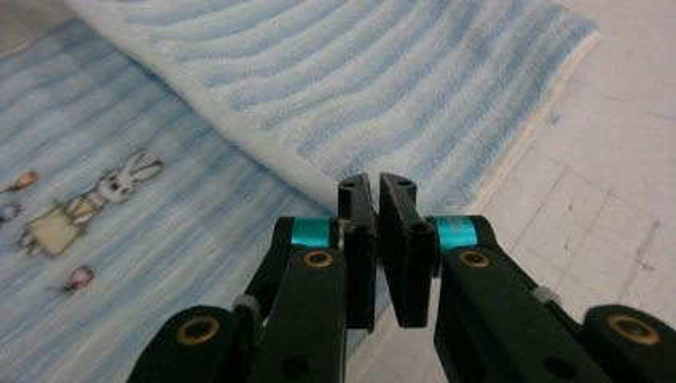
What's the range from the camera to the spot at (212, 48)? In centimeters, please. 18.8 centimeters.
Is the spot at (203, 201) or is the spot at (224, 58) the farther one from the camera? Farther: the spot at (224, 58)
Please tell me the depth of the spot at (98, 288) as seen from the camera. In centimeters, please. 13.1 centimeters or so.
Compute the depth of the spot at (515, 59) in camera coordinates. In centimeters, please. Around 18.6 centimeters.
